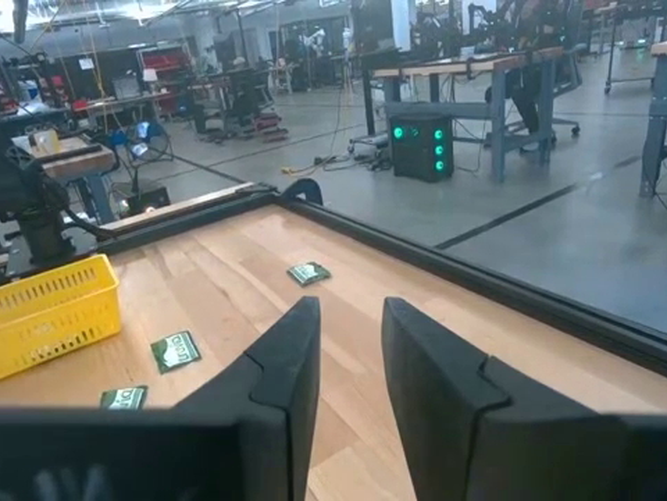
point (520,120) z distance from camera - 359 centimetres
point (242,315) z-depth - 47 centimetres
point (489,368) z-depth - 7 centimetres
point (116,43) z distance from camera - 359 centimetres
